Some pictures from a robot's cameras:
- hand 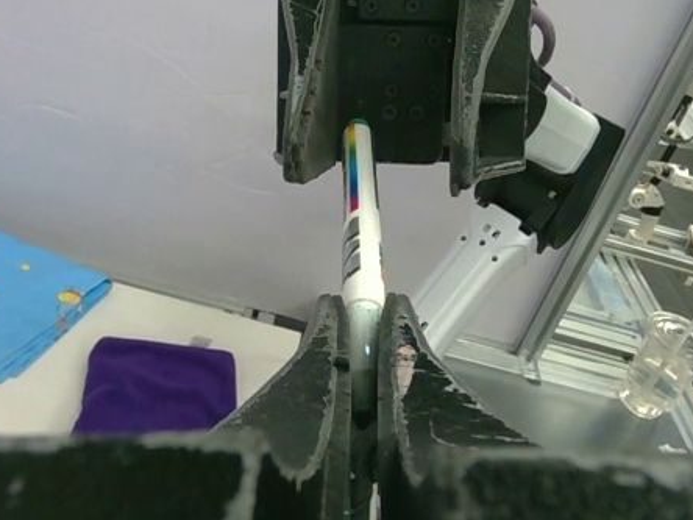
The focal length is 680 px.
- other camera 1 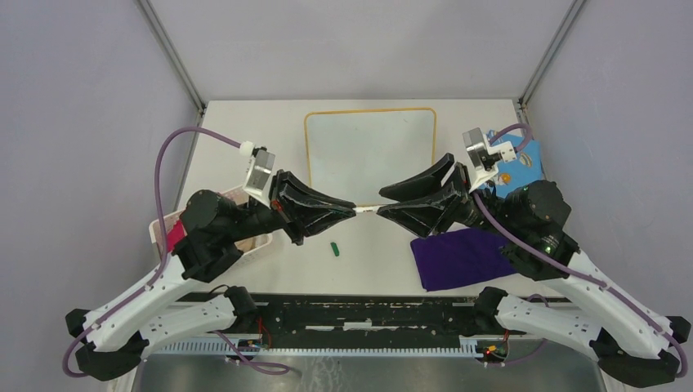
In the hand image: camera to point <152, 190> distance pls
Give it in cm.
84.6
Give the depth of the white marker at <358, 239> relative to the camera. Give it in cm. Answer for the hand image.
16.6
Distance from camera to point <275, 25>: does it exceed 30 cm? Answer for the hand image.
yes
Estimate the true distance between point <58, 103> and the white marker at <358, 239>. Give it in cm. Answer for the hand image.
73.6
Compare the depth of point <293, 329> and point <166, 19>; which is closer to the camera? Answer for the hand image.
point <166, 19>
